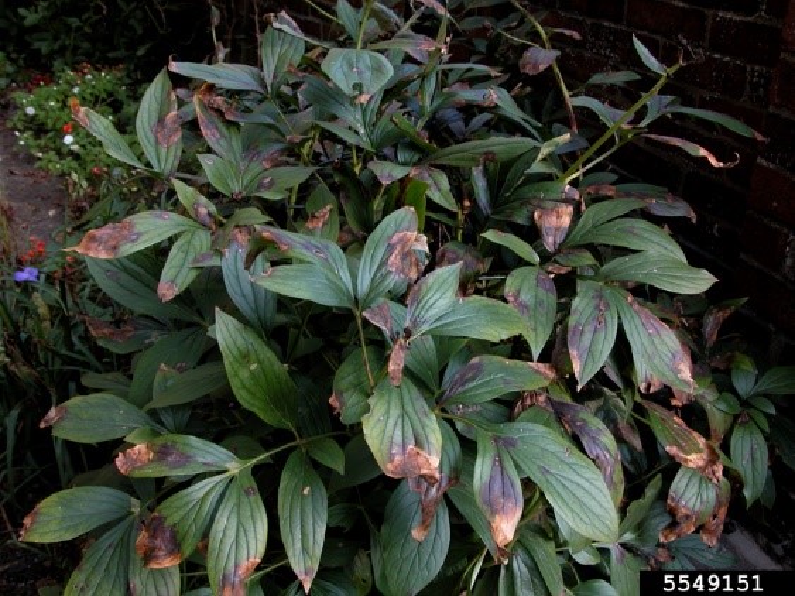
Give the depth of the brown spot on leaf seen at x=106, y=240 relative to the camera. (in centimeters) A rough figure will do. 113 cm.
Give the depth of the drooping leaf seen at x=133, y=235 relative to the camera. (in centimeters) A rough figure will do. 115 cm.
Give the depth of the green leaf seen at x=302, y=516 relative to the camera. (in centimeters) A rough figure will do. 106 cm.
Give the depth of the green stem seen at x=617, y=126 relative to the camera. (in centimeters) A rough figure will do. 126 cm.
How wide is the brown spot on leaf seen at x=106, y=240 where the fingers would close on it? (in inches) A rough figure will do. 1 in.
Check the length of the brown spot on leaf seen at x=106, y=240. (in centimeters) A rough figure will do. 6 cm.
